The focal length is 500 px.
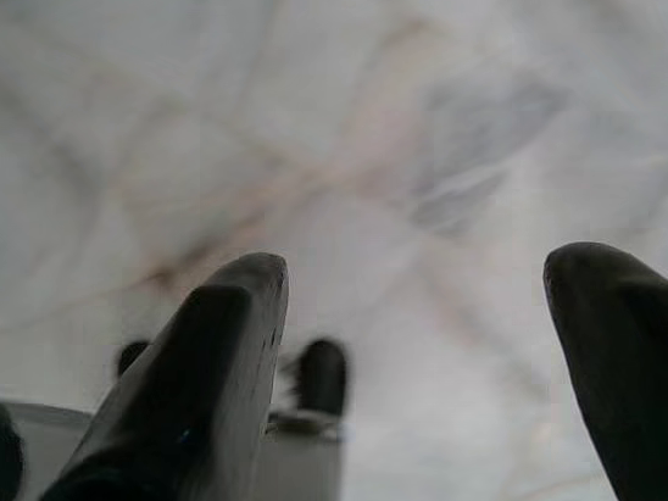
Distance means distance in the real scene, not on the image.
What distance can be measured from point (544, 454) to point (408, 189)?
1.244 feet

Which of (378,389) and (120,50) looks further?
(120,50)

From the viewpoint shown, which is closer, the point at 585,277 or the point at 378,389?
the point at 585,277

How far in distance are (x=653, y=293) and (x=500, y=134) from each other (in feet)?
1.95

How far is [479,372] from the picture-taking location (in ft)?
2.06

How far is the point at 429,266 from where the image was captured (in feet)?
2.07

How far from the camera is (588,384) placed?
81mm

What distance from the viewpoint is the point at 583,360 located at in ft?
0.27

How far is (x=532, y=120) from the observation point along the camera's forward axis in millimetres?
622

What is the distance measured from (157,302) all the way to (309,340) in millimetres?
209

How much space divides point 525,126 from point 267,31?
0.38 meters

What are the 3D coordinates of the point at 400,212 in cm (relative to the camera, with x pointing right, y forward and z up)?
(8.6, 63.1, 4.9)

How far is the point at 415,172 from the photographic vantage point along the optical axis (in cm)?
62.8

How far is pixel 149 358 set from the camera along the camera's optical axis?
0.06m

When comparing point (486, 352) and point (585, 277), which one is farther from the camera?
point (486, 352)

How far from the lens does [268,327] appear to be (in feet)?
0.27

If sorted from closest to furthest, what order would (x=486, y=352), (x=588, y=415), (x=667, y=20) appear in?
(x=588, y=415) < (x=486, y=352) < (x=667, y=20)

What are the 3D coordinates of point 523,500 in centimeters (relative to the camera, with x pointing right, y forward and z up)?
(24.4, 62.6, -32.0)

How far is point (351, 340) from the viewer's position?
2.105ft

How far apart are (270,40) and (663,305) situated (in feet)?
2.31

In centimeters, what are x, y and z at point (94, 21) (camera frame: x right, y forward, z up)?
(-41.4, 86.6, 39.7)

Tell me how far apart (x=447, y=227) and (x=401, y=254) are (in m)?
0.07

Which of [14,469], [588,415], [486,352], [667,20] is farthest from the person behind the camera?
[667,20]
